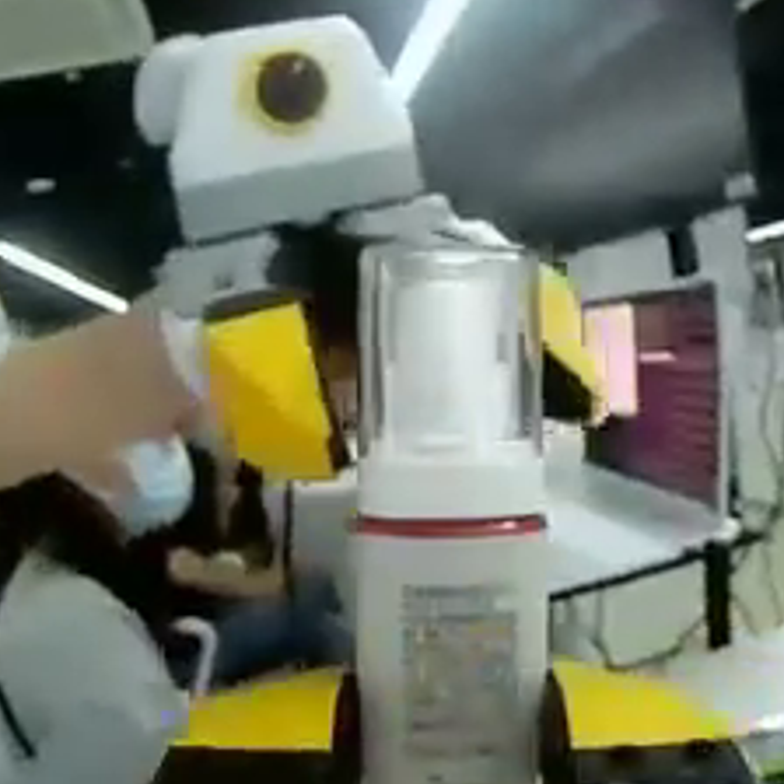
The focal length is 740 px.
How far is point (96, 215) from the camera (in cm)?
440.5
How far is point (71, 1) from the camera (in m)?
2.29
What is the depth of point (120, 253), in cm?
438.3
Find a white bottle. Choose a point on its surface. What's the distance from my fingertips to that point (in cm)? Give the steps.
Where the fingertips would meet: at (518, 652), depth ≈ 12.8 cm
White bottle: at (449, 537), depth ≈ 9.9 cm
Forward = object depth - fingertip depth = 9.9 - 12.8 = -2.9 cm
Right of the fingertips ≈ -1.2 cm
Down from the fingertips ≈ -3.0 cm
Total distance = √(forward² + right² + down²) = √((-2.9)² + (-1.2)² + (-3.0)²) = 4.3 cm
